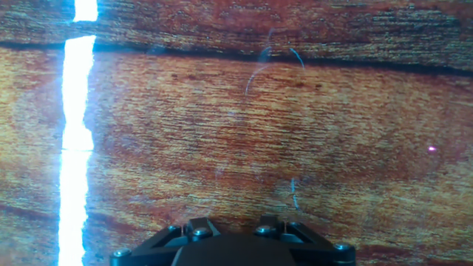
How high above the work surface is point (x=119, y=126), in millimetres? 0 mm.
